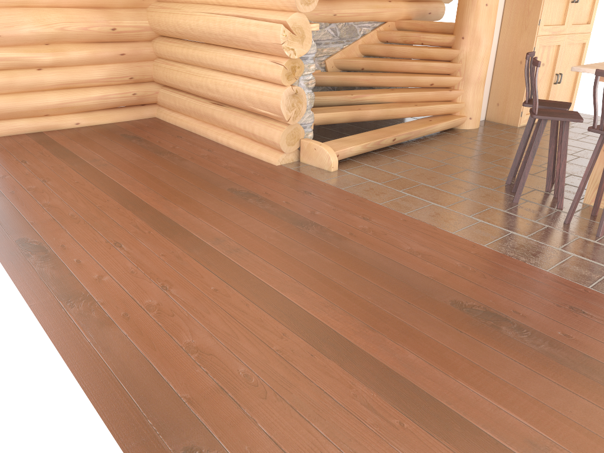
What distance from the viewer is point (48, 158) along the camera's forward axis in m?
6.02

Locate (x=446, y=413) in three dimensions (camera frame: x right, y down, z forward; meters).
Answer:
(0.69, 0.89, 2.50)

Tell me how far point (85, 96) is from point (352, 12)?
13.0ft

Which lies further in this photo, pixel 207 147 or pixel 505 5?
pixel 505 5

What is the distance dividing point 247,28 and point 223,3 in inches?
33.2

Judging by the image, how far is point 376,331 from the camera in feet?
10.1

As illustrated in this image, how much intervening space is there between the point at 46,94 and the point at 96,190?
2.78m

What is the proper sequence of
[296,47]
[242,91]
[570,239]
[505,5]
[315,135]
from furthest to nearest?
[505,5] > [315,135] > [242,91] > [296,47] > [570,239]

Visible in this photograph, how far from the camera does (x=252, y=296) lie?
11.2ft

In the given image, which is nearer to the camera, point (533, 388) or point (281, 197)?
point (533, 388)

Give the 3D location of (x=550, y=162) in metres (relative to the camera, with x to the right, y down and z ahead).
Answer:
(2.52, -0.65, 5.31)

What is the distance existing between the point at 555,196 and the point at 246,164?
3281 mm

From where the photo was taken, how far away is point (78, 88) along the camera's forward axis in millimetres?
7298

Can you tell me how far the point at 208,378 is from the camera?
2.68 m

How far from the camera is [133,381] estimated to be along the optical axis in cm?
264

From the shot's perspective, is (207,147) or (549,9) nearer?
(207,147)

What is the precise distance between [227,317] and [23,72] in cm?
540

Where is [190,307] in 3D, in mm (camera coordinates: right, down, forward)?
(-699, 507, 3273)

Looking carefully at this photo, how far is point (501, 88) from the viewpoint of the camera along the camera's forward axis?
26.6 feet

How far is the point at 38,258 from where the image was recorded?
12.5ft

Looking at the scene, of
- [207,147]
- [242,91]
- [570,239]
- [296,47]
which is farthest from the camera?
[207,147]

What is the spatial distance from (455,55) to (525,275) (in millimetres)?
4756

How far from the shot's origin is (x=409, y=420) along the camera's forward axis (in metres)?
2.45
